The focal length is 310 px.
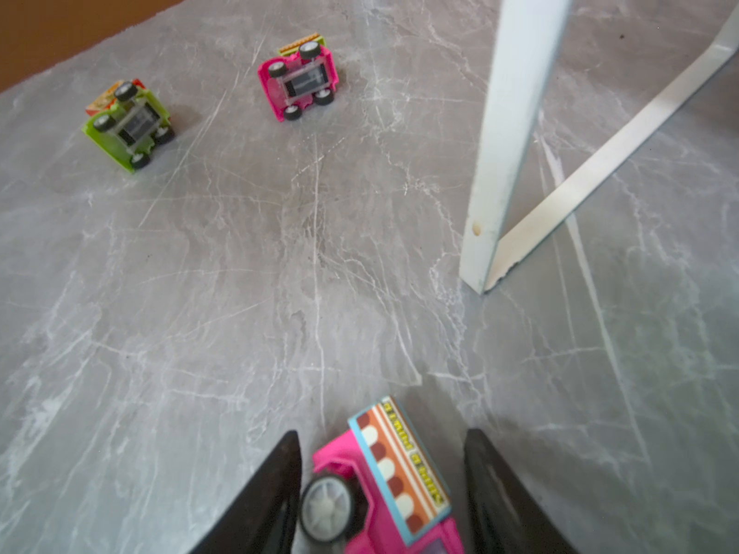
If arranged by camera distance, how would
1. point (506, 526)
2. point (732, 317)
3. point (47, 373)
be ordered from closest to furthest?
point (506, 526)
point (732, 317)
point (47, 373)

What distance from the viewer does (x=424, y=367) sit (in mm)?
114

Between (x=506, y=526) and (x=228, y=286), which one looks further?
(x=228, y=286)

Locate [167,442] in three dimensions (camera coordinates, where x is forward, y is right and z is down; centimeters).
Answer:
(11.9, -7.3, 5.6)

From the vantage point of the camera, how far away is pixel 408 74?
0.666ft

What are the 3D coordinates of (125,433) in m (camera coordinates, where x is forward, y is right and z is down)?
(0.123, -0.092, 0.055)

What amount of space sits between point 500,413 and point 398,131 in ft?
0.476

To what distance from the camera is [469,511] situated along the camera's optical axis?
9.3 cm

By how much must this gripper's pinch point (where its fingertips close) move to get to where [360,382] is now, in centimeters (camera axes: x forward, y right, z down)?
(2.0, -0.6, -1.2)

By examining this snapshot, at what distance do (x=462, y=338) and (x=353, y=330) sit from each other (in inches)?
1.67

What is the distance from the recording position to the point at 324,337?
12.7 centimetres

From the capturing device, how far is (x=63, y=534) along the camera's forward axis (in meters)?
0.111

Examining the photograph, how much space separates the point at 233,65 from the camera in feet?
0.813

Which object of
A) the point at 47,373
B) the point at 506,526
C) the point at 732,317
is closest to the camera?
the point at 506,526

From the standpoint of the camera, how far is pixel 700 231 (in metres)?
0.119

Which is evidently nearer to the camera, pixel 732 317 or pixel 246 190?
pixel 732 317

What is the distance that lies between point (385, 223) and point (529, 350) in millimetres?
79

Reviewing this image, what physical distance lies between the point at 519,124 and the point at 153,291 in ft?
0.543

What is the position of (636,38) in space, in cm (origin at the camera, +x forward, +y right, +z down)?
(18.2, 16.6, -13.9)

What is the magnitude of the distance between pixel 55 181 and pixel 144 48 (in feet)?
0.531

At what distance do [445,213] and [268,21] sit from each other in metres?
0.263

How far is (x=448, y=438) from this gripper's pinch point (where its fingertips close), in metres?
0.024

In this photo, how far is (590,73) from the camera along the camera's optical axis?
0.570 ft

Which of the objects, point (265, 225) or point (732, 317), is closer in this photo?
point (732, 317)

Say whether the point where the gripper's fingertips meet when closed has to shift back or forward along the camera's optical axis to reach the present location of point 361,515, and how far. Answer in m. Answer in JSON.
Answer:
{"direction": "back", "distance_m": 0.017}

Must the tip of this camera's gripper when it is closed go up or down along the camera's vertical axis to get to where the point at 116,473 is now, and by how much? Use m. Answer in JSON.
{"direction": "down", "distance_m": 0.018}

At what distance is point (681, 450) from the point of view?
0.090m
